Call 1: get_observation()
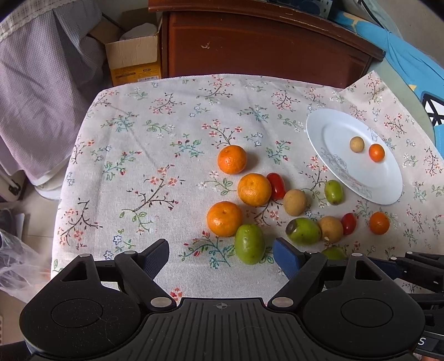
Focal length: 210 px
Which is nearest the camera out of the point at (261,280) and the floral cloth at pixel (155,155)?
The point at (261,280)
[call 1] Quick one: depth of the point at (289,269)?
Around 11.1 centimeters
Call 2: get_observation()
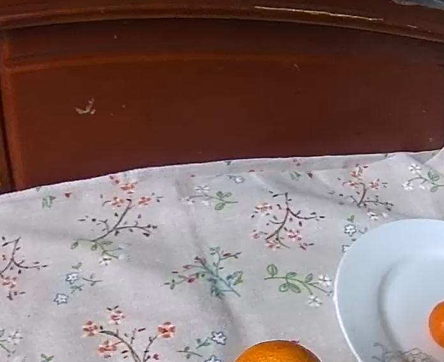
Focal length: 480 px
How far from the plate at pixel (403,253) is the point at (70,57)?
Around 28.0 centimeters
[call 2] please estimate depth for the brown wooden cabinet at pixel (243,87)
Around 36.9 centimeters
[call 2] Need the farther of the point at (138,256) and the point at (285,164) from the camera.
The point at (285,164)
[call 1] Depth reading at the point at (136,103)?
Around 29.3 centimeters
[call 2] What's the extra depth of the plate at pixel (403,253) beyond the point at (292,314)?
Around 4.6 centimeters
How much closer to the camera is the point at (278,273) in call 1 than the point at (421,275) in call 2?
14.2 centimeters
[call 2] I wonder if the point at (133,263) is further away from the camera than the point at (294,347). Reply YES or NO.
YES
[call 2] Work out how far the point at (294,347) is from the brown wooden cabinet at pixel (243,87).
Around 25.6 centimeters
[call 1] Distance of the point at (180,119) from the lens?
Around 28.2 centimeters
